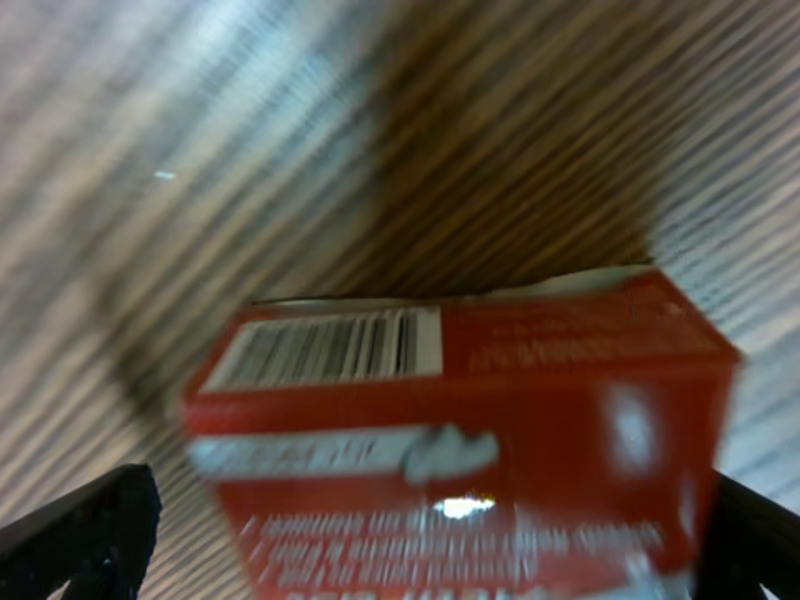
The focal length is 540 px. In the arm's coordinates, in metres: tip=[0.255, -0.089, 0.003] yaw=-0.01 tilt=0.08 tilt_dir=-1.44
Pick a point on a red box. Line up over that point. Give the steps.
Red box: pixel (454, 449)
Spot straight below the gripper: (405, 496)
Gap right in the picture ≈ 0.006 m
Gap up in the picture ≈ 0.027 m
Picture right, in the arm's axes = (cos(yaw), sin(yaw)) = (cos(-0.01), sin(-0.01)) = (1.000, -0.010)
Picture up, in the arm's axes = (-sin(yaw), cos(yaw)) = (0.010, 1.000)
Move = gap right · picture right + gap up · picture up = 0.006 · (1.000, -0.010) + 0.027 · (0.010, 1.000) = (0.006, 0.027) m
Target = tip + move = (0.255, -0.089) + (0.006, 0.027) = (0.261, -0.062) m
Length of the move = √(0.006² + 0.027²) = 0.028 m
Lined up already (within 0.02 m)? 0.028 ≥ 0.02, so no
